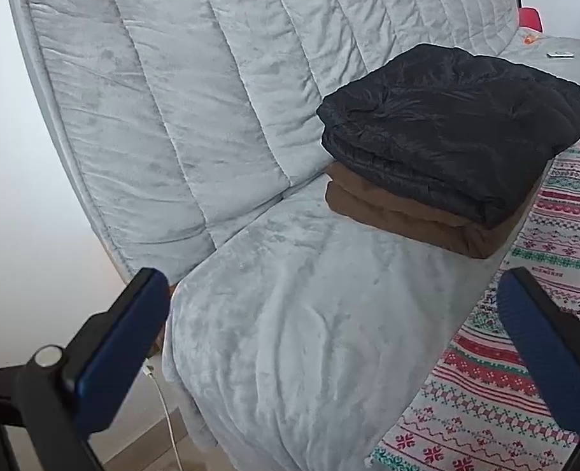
> what's the real distance the black jacket located at (449, 137) to the folded brown garment located at (411, 220)
Use a full sentence.
distance from the black jacket located at (449, 137) to the folded brown garment located at (411, 220) is roughly 11.9 cm
> For this image, determine the depth of the spot at (542, 129). Use a full sentence.
The depth of the spot at (542, 129) is 43.1 cm.
> Using depth, how far is the grey padded headboard located at (233, 16) from the spot at (469, 342)? Use a full sentence.
The direct distance between the grey padded headboard located at (233, 16) and the spot at (469, 342) works out to 54.7 cm.
> Need depth of the black jacket located at (449, 137) from the camera. Use a full sentence.
The estimated depth of the black jacket located at (449, 137) from the camera is 44.4 cm.
> what depth is the spot at (97, 59) at
Use a full sentence.
From the viewpoint of this photo, the spot at (97, 59) is 42.0 cm away.
> How far is it from the spot at (542, 129) over to the spot at (332, 278)? Use a full sentence.
In the real scene, the spot at (542, 129) and the spot at (332, 278) are separated by 34.6 cm, point to point.
> depth of the grey padded headboard located at (233, 16)
Use a full sentence.
The distance from the camera to the grey padded headboard located at (233, 16) is 53.2 cm.
> what's the real distance the spot at (567, 3) to the spot at (556, 18)
Use a full sentence.
From the spot at (567, 3) to the spot at (556, 18) it is 13.2 cm.
